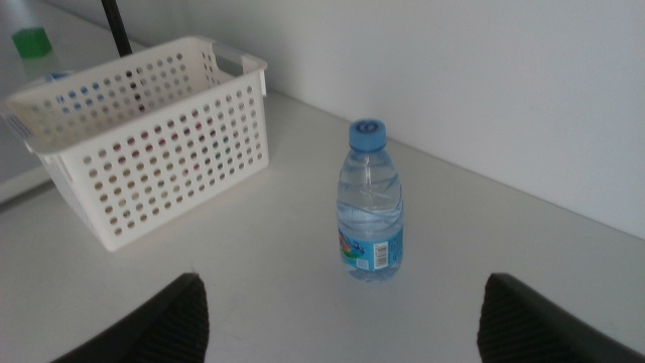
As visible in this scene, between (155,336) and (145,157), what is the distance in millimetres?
439

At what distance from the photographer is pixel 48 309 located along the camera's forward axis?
18.34 inches

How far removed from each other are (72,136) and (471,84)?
0.509 m

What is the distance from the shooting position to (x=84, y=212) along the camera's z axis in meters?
0.485

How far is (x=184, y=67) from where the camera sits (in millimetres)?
670

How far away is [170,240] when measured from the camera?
1.776 ft

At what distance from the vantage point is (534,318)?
3.59 inches

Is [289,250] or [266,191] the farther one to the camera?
[266,191]

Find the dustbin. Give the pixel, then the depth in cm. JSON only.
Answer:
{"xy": [151, 141], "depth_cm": 49.2}

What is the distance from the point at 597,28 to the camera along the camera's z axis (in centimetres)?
42.0

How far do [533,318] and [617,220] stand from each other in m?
0.498

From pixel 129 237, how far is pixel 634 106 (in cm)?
54.3

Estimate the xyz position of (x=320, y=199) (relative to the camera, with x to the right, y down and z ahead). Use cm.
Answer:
(0.7, 2.0, 59.1)

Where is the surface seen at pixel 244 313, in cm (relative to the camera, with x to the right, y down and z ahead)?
(-7.0, 12.7, 44.7)

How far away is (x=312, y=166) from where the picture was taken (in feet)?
2.144

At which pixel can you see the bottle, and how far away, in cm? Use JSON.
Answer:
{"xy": [370, 202], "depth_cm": 40.6}

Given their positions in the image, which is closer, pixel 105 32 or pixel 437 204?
pixel 437 204

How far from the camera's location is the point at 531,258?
1.576 ft

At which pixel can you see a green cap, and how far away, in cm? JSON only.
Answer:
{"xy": [32, 40], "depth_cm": 94.5}

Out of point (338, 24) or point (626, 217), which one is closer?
point (626, 217)
